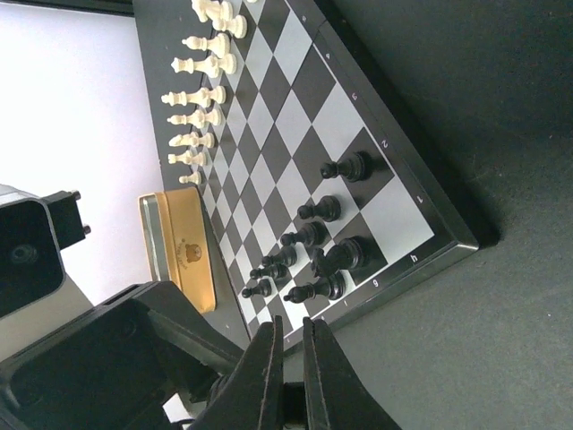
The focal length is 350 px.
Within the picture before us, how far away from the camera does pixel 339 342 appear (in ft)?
0.816

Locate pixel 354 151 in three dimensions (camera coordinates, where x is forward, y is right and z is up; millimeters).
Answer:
(183, 38, 34)

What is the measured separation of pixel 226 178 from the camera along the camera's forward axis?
344 millimetres

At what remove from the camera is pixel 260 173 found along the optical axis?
278 millimetres

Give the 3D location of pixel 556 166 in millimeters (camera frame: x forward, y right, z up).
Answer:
(121, 95, 17)

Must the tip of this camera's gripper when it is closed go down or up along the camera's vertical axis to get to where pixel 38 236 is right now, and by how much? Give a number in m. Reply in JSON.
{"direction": "up", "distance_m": 0.026}

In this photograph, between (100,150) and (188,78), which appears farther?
(100,150)

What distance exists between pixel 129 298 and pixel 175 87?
0.419 metres

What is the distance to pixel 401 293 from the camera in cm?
17.5

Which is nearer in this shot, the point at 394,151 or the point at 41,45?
the point at 394,151

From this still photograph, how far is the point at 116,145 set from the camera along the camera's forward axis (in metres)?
0.716

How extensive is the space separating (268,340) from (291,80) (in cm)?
18.5

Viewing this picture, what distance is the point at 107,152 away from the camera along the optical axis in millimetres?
707

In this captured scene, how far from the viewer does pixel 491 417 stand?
15.7 cm

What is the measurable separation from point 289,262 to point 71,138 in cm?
62.5

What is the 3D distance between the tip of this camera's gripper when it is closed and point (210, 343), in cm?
5.4

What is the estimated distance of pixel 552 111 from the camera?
119mm

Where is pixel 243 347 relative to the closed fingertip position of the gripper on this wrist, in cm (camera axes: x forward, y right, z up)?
(33.7, -5.2, -12.9)

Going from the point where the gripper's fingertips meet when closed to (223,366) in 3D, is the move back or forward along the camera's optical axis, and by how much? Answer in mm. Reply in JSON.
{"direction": "forward", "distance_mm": 37}

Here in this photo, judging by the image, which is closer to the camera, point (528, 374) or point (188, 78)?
point (528, 374)

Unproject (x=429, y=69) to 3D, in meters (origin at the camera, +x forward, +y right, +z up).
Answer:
(0.156, 0.066, 0.066)

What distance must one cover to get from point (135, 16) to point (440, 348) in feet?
2.522

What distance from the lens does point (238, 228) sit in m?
0.339

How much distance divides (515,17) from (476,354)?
0.138m

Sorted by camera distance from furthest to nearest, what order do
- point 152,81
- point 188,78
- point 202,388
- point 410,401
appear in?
point 152,81 → point 188,78 → point 410,401 → point 202,388

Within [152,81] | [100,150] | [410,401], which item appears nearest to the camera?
[410,401]

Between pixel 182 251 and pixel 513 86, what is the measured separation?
1.379ft
